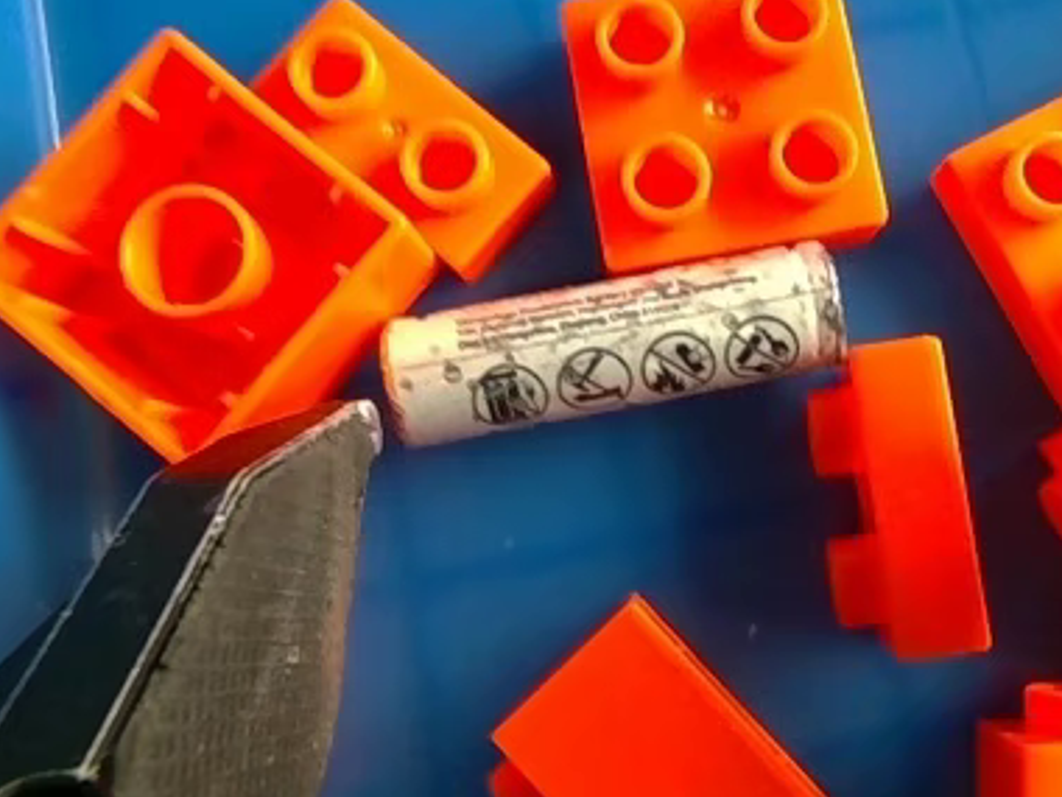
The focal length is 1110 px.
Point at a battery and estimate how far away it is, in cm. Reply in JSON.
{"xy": [719, 325], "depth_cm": 11.0}
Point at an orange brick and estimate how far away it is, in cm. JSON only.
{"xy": [725, 130], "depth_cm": 11.6}
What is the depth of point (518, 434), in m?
0.119
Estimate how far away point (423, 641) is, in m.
0.116
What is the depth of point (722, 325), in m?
0.110
